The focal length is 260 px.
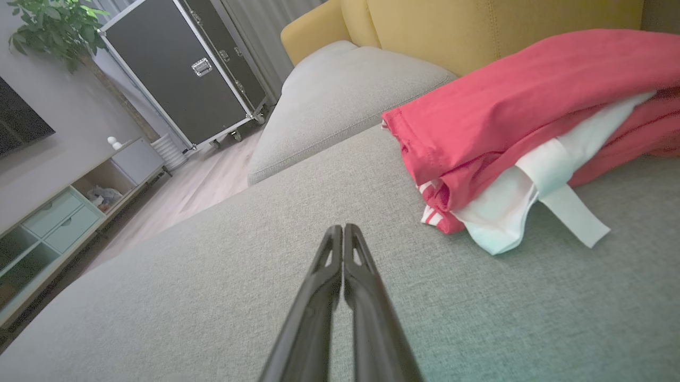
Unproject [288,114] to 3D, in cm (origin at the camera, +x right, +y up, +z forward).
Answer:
(-15.2, 28.5, 76.7)

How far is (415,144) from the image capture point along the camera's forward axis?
0.584 feet

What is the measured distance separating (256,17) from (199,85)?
4.320ft

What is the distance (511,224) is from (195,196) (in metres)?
2.09

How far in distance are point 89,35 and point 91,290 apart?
10.566 ft

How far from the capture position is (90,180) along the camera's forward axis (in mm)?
2288

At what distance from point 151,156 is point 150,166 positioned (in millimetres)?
138

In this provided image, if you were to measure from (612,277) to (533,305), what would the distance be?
0.131 feet

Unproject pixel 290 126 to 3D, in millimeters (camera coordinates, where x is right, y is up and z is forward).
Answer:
(-127, 219, 670)

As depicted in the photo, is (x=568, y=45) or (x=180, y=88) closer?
(x=568, y=45)

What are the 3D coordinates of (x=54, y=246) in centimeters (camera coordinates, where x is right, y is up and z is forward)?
(-185.0, -22.6, 160.5)

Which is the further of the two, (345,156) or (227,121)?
(227,121)

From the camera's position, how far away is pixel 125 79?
3.07m

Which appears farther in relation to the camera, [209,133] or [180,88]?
[209,133]

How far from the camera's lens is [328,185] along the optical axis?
0.961 ft

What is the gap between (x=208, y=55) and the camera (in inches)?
85.88

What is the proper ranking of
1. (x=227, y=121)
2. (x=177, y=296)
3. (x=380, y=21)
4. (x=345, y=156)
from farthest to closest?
(x=227, y=121), (x=380, y=21), (x=345, y=156), (x=177, y=296)

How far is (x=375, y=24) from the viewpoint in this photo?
51.54 inches

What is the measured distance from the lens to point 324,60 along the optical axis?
62.76 inches

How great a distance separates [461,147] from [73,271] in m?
2.69

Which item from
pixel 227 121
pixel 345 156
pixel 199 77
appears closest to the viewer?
pixel 345 156

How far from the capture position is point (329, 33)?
236.0cm

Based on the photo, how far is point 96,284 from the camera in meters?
0.40
